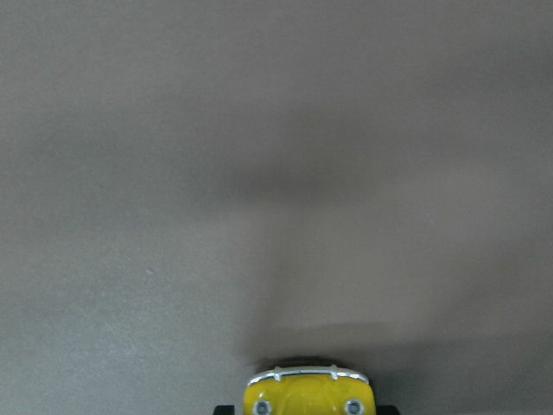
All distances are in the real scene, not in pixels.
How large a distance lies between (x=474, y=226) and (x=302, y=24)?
3.04 inches

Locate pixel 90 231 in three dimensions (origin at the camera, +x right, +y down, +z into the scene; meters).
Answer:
(-0.057, 0.007, 0.124)

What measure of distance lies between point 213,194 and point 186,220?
13 millimetres

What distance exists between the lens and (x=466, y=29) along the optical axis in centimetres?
9.3

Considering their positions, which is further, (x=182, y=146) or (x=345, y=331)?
(x=345, y=331)

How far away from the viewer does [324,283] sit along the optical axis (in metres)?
0.133

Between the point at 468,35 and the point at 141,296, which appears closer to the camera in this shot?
the point at 468,35

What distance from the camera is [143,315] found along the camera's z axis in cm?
14.1

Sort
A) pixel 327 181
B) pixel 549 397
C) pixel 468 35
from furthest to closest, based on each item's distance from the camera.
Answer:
pixel 549 397
pixel 327 181
pixel 468 35

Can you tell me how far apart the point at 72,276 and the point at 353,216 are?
0.308 feet

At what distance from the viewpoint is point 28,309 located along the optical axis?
0.141 metres

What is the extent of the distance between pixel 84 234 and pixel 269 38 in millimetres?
81

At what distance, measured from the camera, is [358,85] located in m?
0.100

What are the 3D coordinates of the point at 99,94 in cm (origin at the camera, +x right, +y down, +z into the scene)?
(-4.5, -2.9, 10.2)

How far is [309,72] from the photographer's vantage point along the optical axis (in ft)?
0.322

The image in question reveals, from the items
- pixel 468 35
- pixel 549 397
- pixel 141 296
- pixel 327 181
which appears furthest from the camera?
pixel 549 397

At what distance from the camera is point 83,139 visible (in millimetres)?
108

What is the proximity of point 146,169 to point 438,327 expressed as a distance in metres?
0.112

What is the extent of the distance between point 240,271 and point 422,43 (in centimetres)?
8.3

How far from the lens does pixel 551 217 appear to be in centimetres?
11.9

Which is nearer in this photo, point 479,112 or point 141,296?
point 479,112

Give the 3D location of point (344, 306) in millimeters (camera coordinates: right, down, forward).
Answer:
(23, 33, 138)

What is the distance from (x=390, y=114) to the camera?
103 millimetres
